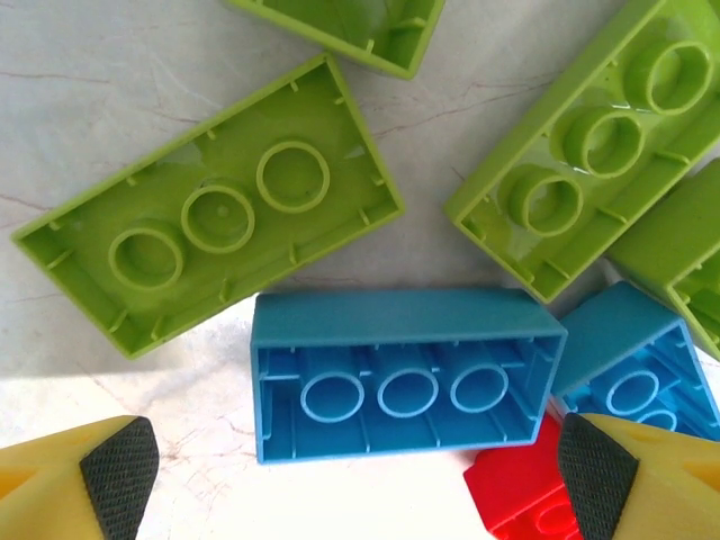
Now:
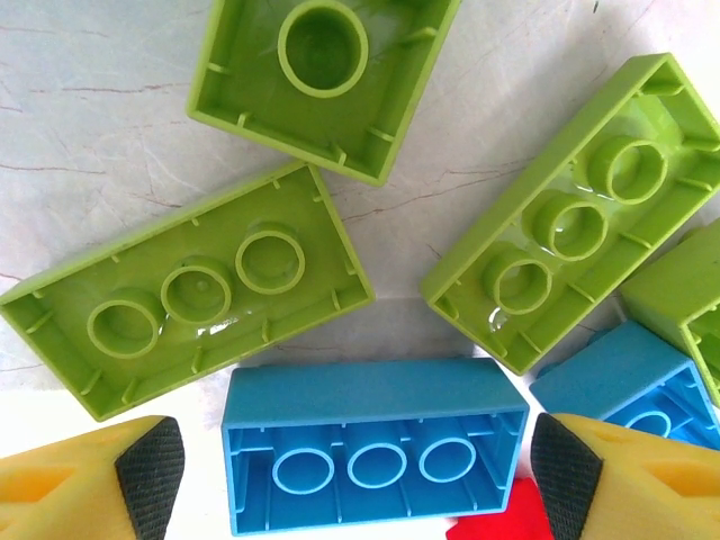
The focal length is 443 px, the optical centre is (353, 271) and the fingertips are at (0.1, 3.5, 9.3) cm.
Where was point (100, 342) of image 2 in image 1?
[123, 276]
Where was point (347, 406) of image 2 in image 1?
[378, 327]
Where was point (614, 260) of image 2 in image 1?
[648, 180]
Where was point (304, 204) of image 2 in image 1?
[325, 109]
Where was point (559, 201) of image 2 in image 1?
[593, 114]
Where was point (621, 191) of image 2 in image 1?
[660, 102]
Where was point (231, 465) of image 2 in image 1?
[259, 389]
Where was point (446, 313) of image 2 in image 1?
[472, 233]
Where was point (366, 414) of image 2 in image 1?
[399, 335]
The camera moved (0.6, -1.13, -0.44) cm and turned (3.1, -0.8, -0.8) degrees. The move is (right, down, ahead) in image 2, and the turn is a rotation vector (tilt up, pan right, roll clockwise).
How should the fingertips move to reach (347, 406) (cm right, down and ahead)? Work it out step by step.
Match in image 1: (378, 327)
Lens distortion: small
With the camera's turn undone = (378, 327) rotated by (-3.1, 0.8, 0.8) degrees = (383, 352)
Shift in y = 352 - 406 = -54 px
Pixels from centre = 352 - 271 = 81 px
Depth = (focal length * move down - pixels from centre * move ahead) / shift = (443 * (-1.13) - 81 * (-0.44)) / (-54) = (-500.59 - (-35.64)) / (-54) = -464.95 / (-54) = 8.6 cm
Right of the camera = (x - centre x) * depth / focal length = (347 - 353) * 8.6 / 443 = -0.1 cm
Down from the camera = (y - centre y) * depth / focal length = (406 - 271) * 8.6 / 443 = 2.6 cm
From the fingertips = (right, down, depth) - fingertips = (-0.1, 2.6, 8.6) - (0.1, 3.5, 9.3) = (-0.2, -0.9, -0.7) cm
Between the fingers? maybe
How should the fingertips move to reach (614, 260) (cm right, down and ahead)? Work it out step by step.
Match in image 1: (648, 180)
Lens distortion: small
With the camera's turn undone = (648, 180) rotated by (-3.1, 0.8, 0.8) degrees = (655, 208)
Shift in y = 208 - 260 = -52 px
Pixels from centre = 208 - 271 = -63 px
Depth = (focal length * move down - pixels from centre * move ahead) / shift = (443 * (-1.13) - (-63) * (-0.44)) / (-52) = (-500.59 - 27.72) / (-52) = -528.31 / (-52) = 10.2 cm
Right of the camera = (x - centre x) * depth / focal length = (614 - 353) * 10.2 / 443 = 6.0 cm
Down from the camera = (y - centre y) * depth / focal length = (260 - 271) * 10.2 / 443 = -0.3 cm
From the fingertips = (right, down, depth) - fingertips = (6.0, -0.3, 10.2) - (0.1, 3.5, 9.3) = (5.9, -3.8, 0.9) cm
Between the fingers? no
